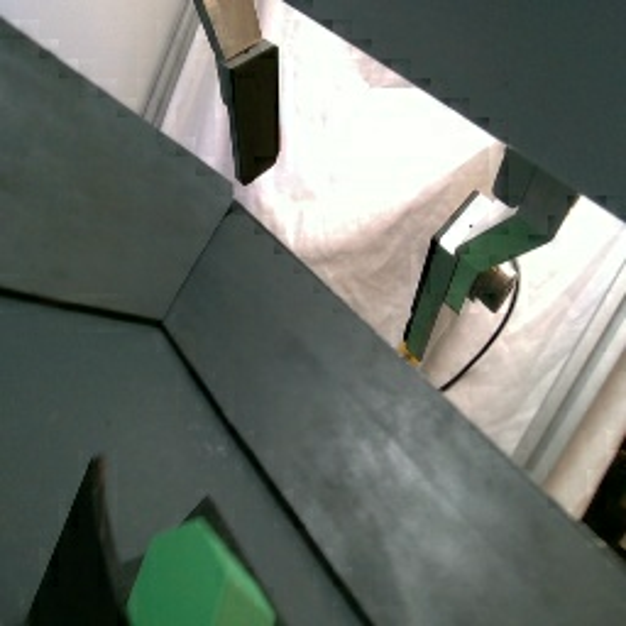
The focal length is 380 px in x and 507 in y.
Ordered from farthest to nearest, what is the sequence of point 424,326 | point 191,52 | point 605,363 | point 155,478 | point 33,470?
point 191,52 > point 605,363 > point 155,478 > point 33,470 > point 424,326

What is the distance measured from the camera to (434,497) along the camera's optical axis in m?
0.383

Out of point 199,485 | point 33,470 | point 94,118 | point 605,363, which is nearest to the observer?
point 33,470

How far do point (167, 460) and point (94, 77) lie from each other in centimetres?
79.7

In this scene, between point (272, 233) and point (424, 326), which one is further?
point (272, 233)

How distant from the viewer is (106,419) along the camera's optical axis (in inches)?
12.75

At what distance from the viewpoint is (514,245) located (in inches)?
3.71

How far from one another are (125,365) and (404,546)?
0.311 m

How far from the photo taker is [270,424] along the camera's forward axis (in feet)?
1.393

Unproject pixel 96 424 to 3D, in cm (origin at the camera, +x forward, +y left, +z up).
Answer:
(31.4, 17.3, -6.7)

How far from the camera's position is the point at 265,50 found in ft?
0.430

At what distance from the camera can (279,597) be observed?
29.7 centimetres

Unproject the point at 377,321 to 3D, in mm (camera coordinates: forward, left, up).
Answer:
(590, -111, -7)

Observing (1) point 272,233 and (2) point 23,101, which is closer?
(2) point 23,101

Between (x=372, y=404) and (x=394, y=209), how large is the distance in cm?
24.8

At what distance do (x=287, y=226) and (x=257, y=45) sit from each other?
53.4 cm

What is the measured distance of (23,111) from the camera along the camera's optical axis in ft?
1.256

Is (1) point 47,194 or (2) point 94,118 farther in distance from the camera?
(2) point 94,118

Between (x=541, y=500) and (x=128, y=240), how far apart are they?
51.1 centimetres

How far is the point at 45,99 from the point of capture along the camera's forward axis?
1.317ft

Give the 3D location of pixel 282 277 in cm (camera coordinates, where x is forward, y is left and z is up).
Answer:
(54.9, 3.3, 4.1)

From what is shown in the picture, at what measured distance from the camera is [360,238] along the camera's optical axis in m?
0.601

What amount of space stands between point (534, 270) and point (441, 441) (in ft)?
0.752
